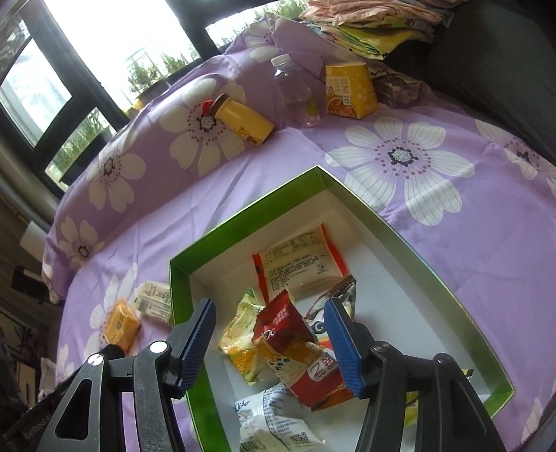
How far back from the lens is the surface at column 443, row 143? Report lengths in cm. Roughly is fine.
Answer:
Approximately 30 cm.
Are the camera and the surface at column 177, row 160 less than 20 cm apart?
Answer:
No.
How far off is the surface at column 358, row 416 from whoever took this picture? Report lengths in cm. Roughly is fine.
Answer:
Approximately 13 cm.
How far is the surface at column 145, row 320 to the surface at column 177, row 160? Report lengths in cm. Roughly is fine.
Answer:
Approximately 39 cm.
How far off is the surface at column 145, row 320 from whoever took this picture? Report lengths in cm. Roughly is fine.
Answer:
Approximately 30 cm.
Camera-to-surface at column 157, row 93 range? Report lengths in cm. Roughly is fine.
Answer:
Approximately 99 cm.
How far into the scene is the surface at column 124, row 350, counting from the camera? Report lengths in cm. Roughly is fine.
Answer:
Approximately 27 cm.
